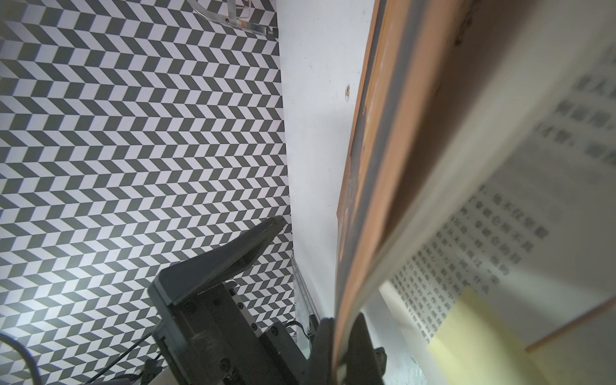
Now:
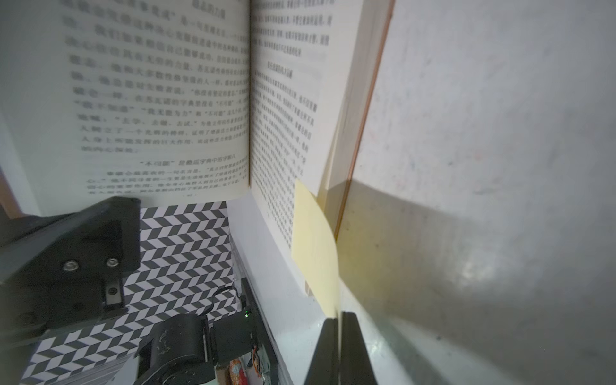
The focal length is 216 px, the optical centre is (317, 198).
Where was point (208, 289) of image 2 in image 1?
[271, 310]
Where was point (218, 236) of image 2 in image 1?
[281, 259]
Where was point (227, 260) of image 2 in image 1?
[289, 283]
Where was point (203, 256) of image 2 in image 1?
[268, 278]
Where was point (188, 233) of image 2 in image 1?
hidden
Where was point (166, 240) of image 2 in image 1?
hidden
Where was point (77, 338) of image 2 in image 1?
hidden
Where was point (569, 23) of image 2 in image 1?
out of view
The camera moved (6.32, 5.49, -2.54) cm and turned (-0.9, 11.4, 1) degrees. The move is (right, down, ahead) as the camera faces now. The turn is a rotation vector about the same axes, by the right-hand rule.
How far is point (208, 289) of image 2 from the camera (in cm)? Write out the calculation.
Same point in image 1: (271, 310)
Lens distortion: small, but non-square pixels can throw off triangulation
Estimated depth ≈ 62.6 cm
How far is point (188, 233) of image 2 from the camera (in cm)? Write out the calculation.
Same point in image 1: hidden, so can't triangulate
Estimated depth ≈ 55.4 cm
